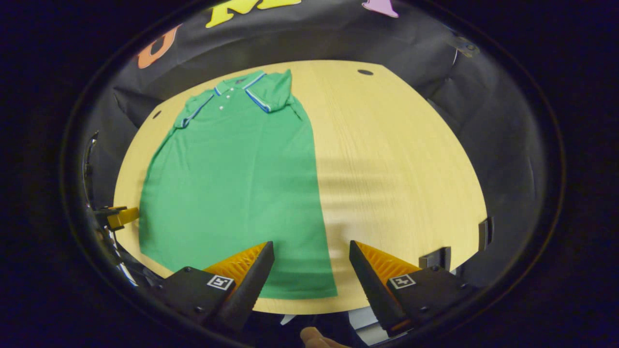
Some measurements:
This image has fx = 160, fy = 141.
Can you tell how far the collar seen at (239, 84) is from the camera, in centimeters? 34.8 cm
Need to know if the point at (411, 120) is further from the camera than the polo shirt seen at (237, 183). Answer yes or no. yes
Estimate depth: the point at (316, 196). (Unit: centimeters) 19.4 cm
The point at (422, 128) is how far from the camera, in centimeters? 24.6 cm
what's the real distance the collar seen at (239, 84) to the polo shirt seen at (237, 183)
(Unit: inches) 14.8 in
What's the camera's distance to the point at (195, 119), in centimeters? 28.1 cm
